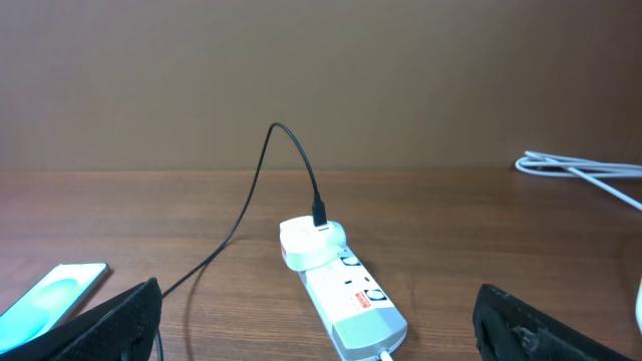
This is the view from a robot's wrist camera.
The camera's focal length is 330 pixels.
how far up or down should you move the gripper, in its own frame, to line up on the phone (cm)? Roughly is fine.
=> 19 cm down
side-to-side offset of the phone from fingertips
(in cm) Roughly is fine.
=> 28 cm left
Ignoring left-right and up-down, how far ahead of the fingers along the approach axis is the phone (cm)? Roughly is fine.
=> 18 cm
